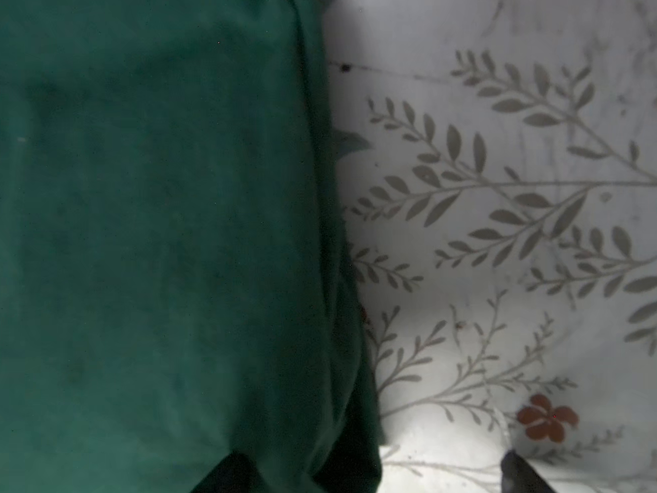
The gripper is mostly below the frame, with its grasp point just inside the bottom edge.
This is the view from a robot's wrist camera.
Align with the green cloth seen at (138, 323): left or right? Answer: left
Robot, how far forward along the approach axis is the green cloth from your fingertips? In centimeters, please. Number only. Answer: 1.0
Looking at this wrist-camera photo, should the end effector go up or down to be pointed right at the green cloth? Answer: up
